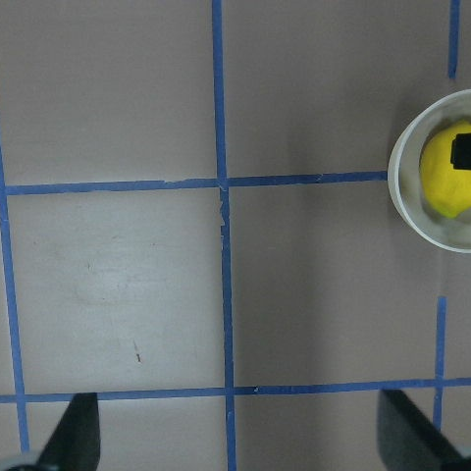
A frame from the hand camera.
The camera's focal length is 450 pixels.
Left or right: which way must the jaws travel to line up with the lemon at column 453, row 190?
right
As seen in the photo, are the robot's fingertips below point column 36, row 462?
no
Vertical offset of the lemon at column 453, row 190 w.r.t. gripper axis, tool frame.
70 mm up
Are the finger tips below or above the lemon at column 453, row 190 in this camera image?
below
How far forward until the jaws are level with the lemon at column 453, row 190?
286 mm
